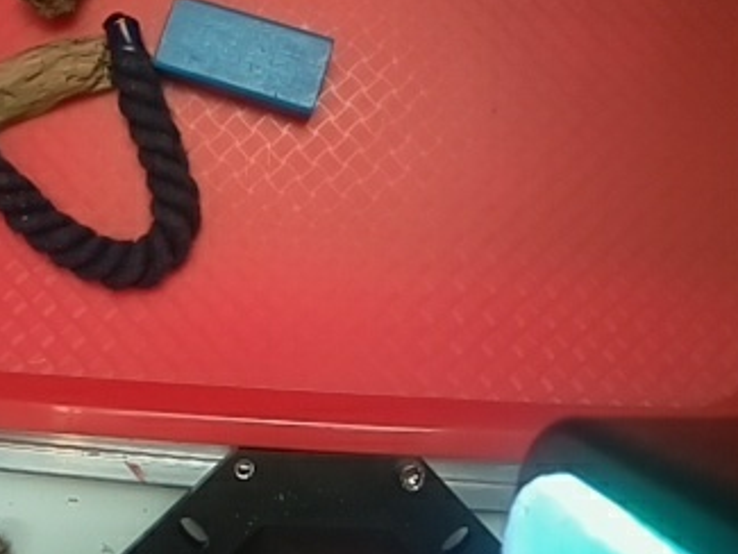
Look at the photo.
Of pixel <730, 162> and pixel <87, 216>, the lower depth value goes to pixel <87, 216>.
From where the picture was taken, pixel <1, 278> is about 26.9 cm away.
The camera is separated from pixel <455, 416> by 29.2 cm.
